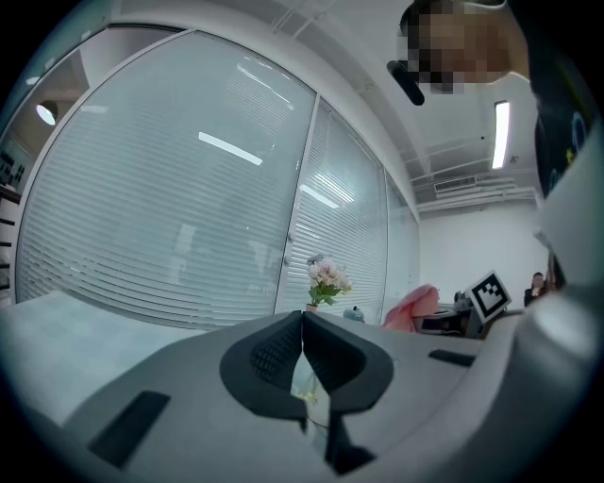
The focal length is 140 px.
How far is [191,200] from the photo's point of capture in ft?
1.237

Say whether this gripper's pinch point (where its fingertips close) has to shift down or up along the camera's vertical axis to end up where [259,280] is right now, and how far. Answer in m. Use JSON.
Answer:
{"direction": "down", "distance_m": 0.091}

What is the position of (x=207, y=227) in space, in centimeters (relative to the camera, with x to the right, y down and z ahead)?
(-30.6, -4.4, 40.8)

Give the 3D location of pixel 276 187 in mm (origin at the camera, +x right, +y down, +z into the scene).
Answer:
(-109, -228, 570)

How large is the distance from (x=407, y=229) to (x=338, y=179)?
64.84 inches

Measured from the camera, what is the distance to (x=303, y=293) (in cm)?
61.7

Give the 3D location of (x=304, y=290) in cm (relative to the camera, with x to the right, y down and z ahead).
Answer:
(1.0, 21.9, 62.1)

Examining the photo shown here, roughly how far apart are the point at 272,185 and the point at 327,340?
1.915 ft

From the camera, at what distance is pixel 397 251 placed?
1.462 m

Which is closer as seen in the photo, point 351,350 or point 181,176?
point 351,350

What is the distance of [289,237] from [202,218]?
32.7 cm

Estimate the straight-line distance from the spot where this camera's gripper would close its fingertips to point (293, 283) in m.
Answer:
0.499

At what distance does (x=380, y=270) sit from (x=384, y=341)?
1269 millimetres

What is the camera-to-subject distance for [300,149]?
66.8 centimetres

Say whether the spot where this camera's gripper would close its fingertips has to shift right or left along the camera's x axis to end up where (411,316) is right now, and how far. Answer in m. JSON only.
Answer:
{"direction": "right", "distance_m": 0.193}

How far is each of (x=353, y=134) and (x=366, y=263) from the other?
3.873 ft

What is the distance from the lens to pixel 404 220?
1.765 m

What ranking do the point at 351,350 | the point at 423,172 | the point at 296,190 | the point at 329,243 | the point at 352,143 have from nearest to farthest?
the point at 351,350
the point at 296,190
the point at 329,243
the point at 352,143
the point at 423,172

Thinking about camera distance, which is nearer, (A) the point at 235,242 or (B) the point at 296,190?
(A) the point at 235,242

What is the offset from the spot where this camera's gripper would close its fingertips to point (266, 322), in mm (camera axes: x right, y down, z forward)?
(-31, 0, -25)

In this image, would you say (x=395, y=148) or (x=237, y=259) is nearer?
(x=237, y=259)

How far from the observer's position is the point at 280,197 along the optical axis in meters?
0.582

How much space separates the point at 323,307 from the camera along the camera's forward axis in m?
0.686

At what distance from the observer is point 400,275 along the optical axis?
1501mm

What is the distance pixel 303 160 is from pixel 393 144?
241.6 cm

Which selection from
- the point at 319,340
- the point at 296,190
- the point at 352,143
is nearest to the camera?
the point at 319,340

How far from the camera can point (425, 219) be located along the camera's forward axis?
8.267 ft
